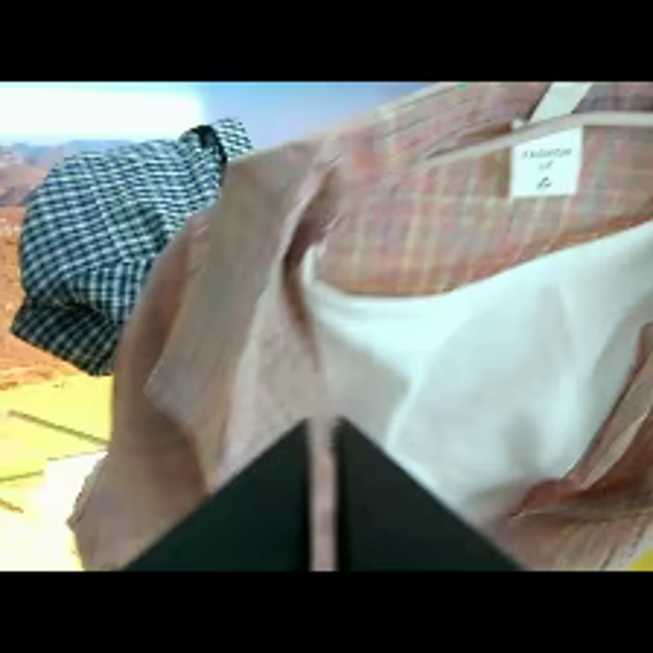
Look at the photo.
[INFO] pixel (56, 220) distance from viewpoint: 59.5 cm.
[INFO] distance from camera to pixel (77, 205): 60.3 cm.
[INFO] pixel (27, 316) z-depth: 61.8 cm.
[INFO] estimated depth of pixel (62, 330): 61.6 cm.
